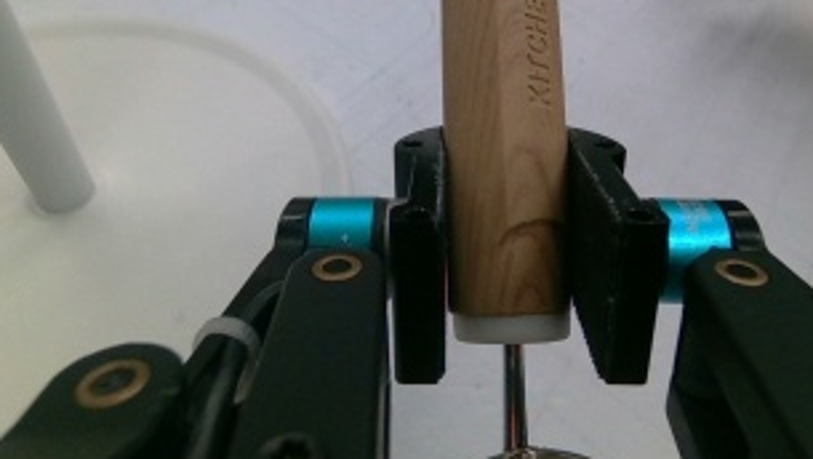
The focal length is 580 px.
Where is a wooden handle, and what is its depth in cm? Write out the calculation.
Pixel: (505, 97)
Opposite edges: (447, 87), (561, 83)
Apparent size = sqrt((561 - 447)^2 + (87 - 83)^2) = 114 px
True size: about 1.8 cm
Depth = focal length * true size / apparent size = 580 * 1.8 / 114 = 9.2 cm
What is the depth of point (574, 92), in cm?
32.2
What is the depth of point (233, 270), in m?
0.206
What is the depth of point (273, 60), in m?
0.279
